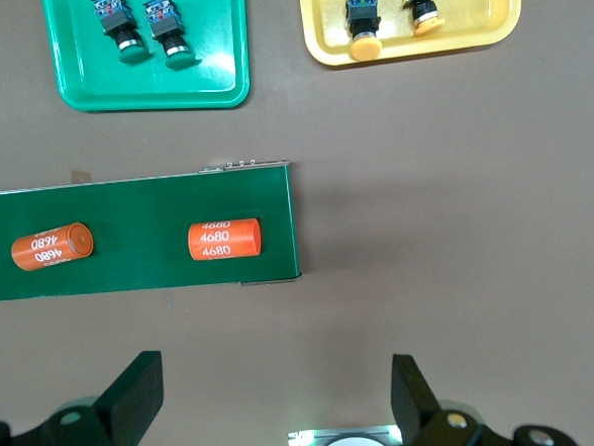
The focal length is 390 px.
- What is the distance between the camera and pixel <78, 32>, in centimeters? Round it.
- Roughly 52 centimeters.
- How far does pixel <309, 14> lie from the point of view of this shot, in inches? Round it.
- The depth is 19 inches.
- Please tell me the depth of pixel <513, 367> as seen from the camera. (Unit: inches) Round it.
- I'd say 25 inches.
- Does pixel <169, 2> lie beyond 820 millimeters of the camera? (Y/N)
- N.
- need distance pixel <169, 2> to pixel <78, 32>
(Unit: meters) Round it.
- Straight line: 0.14 meters.
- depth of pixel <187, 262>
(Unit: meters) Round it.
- The depth is 0.52 meters.
